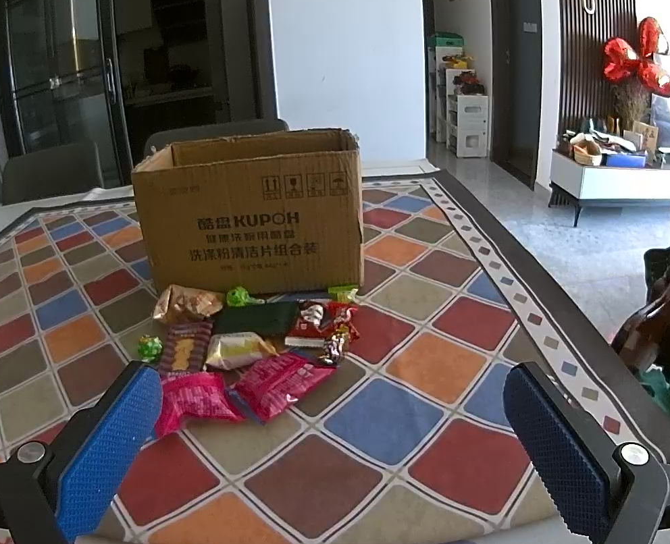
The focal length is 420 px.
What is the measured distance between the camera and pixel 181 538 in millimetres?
201

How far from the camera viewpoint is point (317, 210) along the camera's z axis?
1.301ft

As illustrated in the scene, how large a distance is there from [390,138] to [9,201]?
4.651ft

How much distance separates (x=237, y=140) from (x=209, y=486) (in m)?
0.401

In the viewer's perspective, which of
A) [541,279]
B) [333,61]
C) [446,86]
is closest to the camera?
[541,279]

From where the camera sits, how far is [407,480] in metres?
0.239

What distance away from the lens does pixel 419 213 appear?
24.74 inches

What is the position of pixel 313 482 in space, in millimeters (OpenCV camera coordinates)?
(-13, 136, 243)

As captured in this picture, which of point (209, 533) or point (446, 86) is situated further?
point (446, 86)

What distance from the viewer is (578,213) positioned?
7.211 feet

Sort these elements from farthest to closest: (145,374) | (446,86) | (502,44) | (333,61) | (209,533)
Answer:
(446,86) > (502,44) > (333,61) > (209,533) > (145,374)

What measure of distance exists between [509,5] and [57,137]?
11.401ft

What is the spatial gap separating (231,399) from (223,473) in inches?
2.75

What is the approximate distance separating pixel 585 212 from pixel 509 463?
2.653m

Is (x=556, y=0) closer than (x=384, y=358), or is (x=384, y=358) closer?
(x=384, y=358)

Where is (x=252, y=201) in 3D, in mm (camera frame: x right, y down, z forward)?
(-79, -67, 387)

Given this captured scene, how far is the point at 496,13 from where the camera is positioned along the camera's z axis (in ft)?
9.404

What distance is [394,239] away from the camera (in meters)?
0.554

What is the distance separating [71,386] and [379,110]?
1.512 m

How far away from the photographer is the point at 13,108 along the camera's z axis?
4.988ft

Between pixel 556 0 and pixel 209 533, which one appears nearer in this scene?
pixel 209 533

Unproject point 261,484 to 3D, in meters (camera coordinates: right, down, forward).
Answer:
(-0.047, 0.138, 0.242)

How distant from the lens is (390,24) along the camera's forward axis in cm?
139.1
